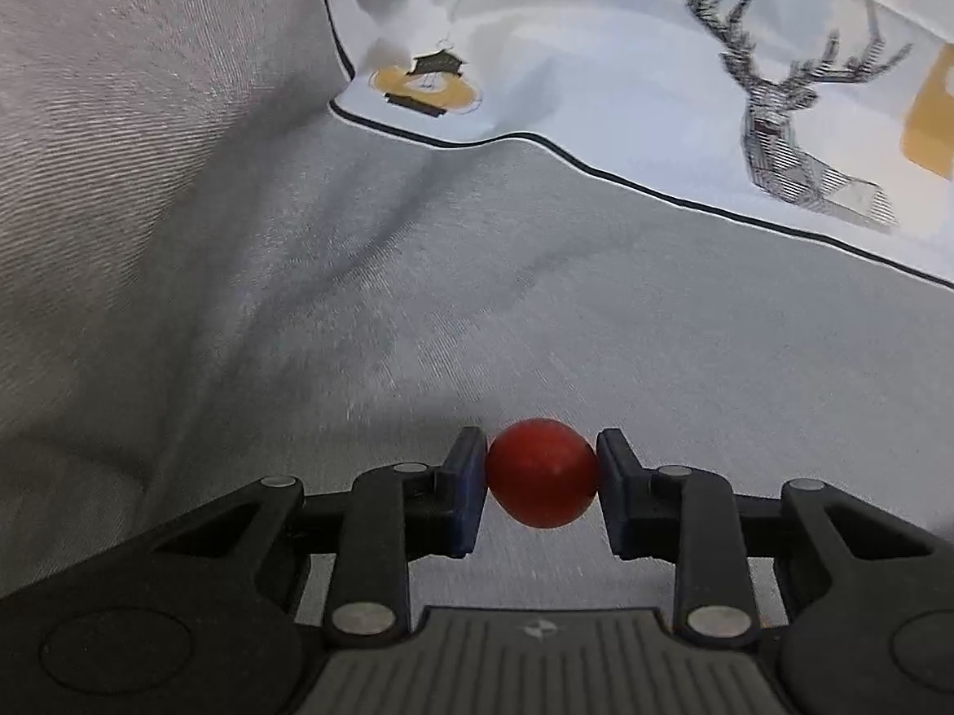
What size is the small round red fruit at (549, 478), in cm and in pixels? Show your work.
Physical size ≈ 2.8 cm
Edges: (496, 437), (587, 507)
Size in the image = sqrt((587 - 496)^2 + (507 - 437)^2) = 115 px
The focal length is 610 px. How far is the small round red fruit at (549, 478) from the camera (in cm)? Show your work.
Distance from the camera = focal length * physical size / size in the image = 610 * 2.8 / 115 = 14.9 cm
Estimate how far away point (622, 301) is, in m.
0.283
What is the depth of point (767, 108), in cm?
40.2
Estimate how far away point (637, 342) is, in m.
0.274
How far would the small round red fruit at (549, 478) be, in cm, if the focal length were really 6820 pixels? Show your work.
Distance from the camera = focal length * physical size / size in the image = 6820 * 2.8 / 115 = 166.1 cm
